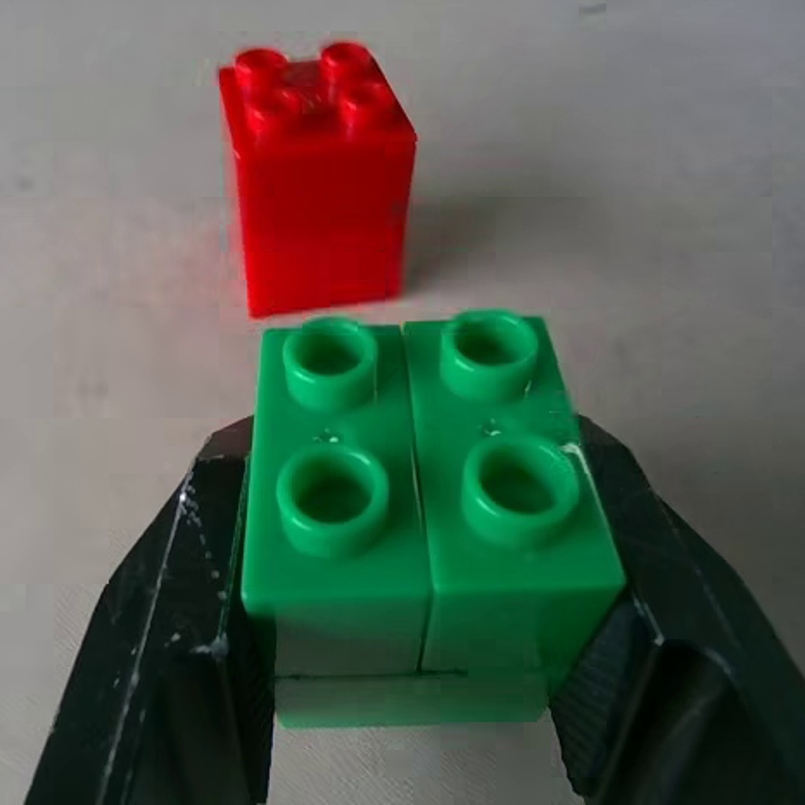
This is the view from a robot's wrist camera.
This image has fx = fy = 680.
The breadth of the red cube at (x=318, y=177) is about 1.3 inches.
Of the two, the green cube at (x=424, y=512) and the red cube at (x=318, y=177), the one nearest the camera is the green cube.
The overall length of the red cube at (x=318, y=177) works out to 1.9 inches.
